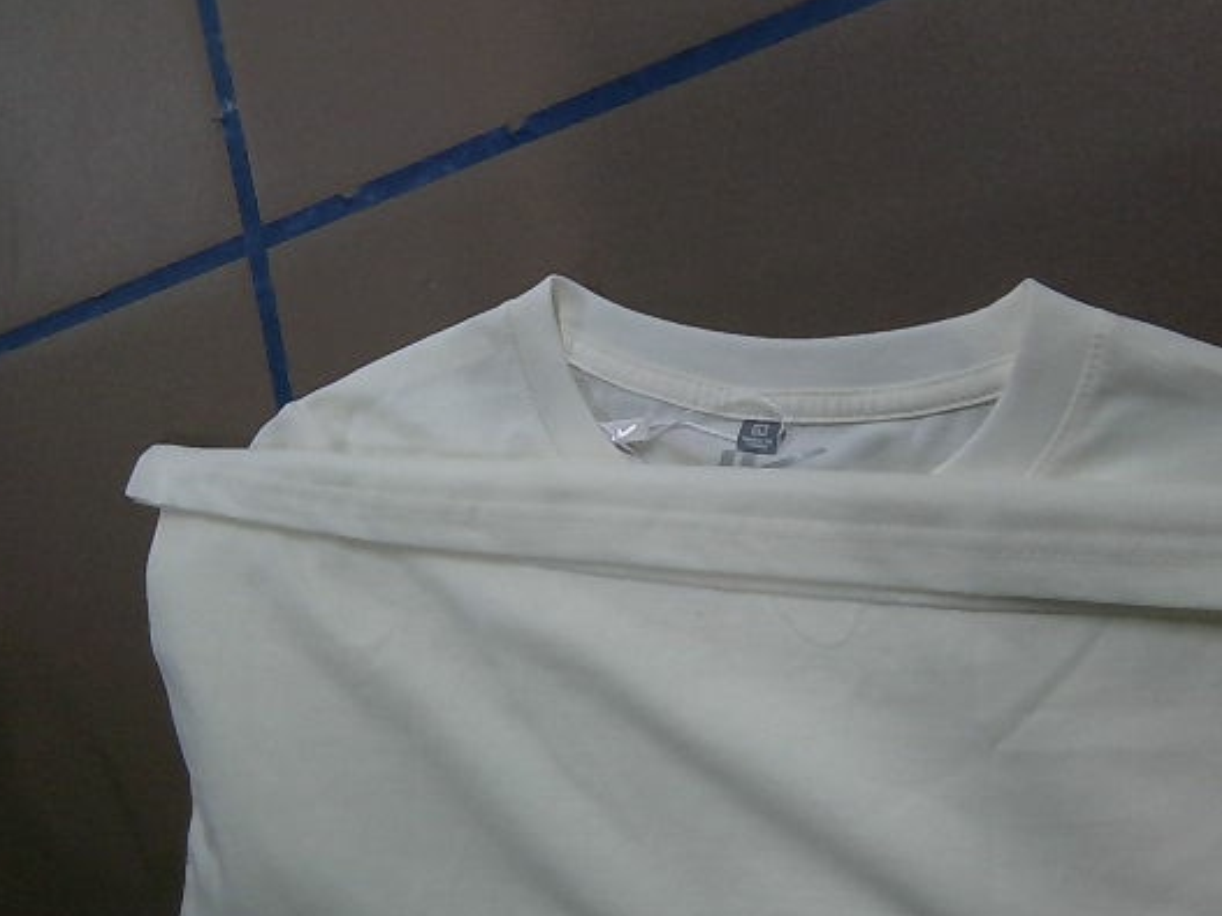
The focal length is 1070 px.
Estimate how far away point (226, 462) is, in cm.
45.4
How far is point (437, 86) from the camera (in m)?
0.417
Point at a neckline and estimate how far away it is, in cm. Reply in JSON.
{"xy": [1026, 351], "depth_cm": 33.1}
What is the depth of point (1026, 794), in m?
0.330
